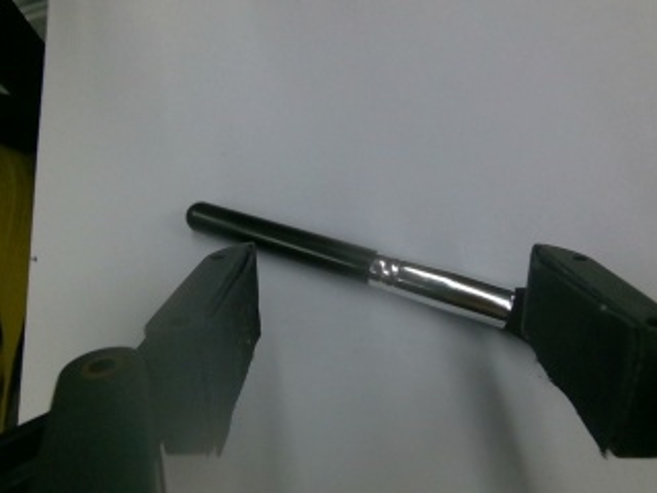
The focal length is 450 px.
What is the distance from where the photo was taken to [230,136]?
18.7 centimetres

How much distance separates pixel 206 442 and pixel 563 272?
72 millimetres

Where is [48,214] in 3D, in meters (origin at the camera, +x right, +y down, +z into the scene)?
(-0.119, -0.014, 0.195)

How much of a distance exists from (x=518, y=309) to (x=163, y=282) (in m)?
0.129

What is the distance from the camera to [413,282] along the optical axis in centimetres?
14.5

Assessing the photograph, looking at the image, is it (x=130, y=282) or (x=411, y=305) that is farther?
(x=130, y=282)

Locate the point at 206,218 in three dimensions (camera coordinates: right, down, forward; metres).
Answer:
(-0.046, -0.010, 0.170)

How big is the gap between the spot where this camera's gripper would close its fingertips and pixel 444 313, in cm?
4.8

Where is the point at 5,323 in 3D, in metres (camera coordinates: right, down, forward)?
(-0.181, 0.043, 0.259)

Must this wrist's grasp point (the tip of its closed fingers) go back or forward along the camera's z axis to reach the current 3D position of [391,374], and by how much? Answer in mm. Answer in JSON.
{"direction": "forward", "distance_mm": 36}

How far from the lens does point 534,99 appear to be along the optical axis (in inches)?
6.50

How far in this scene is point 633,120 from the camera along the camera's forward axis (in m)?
0.155

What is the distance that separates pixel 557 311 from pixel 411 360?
67mm

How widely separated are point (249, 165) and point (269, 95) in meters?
0.033

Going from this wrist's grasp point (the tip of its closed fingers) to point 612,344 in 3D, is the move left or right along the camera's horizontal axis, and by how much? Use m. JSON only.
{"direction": "right", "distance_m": 0.032}

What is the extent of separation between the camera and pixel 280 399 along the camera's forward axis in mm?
153

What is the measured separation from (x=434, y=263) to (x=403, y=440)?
0.059 metres

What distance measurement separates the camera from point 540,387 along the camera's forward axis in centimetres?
13.7

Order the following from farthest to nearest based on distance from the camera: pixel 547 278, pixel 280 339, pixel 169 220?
pixel 169 220, pixel 280 339, pixel 547 278

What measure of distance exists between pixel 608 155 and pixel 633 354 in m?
0.113

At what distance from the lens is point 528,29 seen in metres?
0.174

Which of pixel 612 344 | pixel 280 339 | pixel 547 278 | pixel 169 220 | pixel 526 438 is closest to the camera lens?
pixel 612 344

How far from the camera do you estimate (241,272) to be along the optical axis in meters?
0.090

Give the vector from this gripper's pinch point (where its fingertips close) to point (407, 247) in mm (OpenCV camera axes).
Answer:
(13, -6, 47)

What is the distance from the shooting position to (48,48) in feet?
0.731

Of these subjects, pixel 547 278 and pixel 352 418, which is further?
pixel 352 418

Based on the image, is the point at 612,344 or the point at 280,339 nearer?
the point at 612,344
